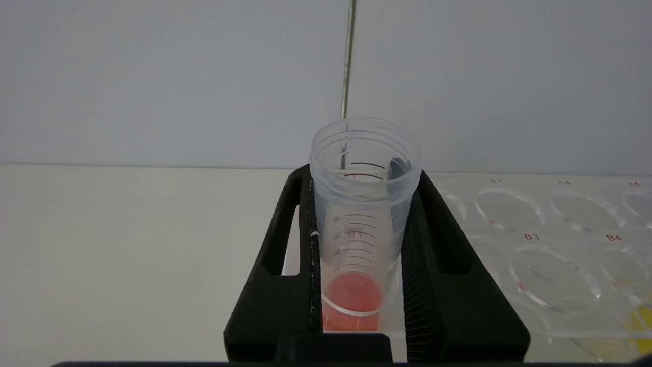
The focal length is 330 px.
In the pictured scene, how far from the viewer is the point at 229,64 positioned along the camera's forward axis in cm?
22.3

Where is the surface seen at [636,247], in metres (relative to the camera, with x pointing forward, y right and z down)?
(0.226, 0.212, 0.041)

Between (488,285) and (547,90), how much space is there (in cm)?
22.7

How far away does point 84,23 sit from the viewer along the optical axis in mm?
204

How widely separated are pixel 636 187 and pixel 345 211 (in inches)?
12.50

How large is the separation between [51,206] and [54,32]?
0.381ft

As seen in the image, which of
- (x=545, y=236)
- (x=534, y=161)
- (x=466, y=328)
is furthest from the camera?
(x=534, y=161)

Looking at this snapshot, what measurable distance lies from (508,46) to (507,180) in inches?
4.39

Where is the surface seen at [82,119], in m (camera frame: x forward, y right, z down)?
(0.245, -0.184, -0.051)

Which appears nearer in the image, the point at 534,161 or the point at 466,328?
the point at 466,328

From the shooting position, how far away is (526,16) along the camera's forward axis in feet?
0.684

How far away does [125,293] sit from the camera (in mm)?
184

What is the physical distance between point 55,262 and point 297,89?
0.186 m

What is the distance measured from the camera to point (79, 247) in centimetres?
20.7

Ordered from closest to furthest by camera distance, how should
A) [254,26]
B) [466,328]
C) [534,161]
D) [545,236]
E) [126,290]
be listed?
1. [466,328]
2. [126,290]
3. [254,26]
4. [545,236]
5. [534,161]

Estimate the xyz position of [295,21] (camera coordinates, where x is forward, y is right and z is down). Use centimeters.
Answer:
(20.7, -2.1, -10.4)

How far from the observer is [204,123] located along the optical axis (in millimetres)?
250

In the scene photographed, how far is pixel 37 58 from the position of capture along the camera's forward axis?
0.710ft

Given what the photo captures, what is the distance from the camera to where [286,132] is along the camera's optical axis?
257 millimetres

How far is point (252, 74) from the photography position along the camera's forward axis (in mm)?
228

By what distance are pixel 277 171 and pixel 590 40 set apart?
0.241 metres

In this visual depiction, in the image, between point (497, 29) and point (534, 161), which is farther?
point (534, 161)

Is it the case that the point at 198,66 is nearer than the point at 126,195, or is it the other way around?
the point at 198,66
